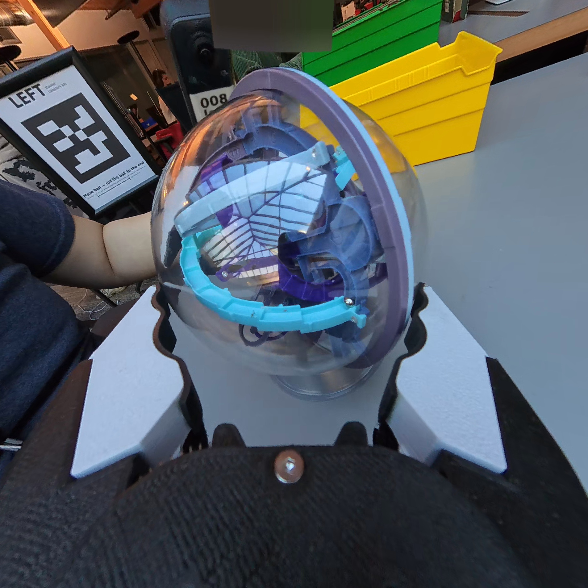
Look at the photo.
- What's the z-distance of point (369, 333) from the camera?
[A] 202 mm
[B] 107 mm
- B
- which is deeper point (340, 279) or point (23, 344)
[A] point (23, 344)
[B] point (340, 279)
- A
- Which of point (385, 231) or point (73, 186) is the shorter distance from the camera?
[A] point (385, 231)
[B] point (73, 186)
- A
- Which has the larger distance to the camera, point (169, 6) or point (320, 582)?
[A] point (320, 582)
[B] point (169, 6)
- B
- What's the as-the-crow-flies distance from point (169, 6) to point (73, 186)?
[A] 729 mm
[B] 1152 mm
- A
- Measure how far point (23, 344) and point (369, 333) are from each other.
[A] 309 mm
[B] 638 mm
- A
- Taking depth into account, what's the distance between point (385, 231) and point (340, 279)?
- 24 mm
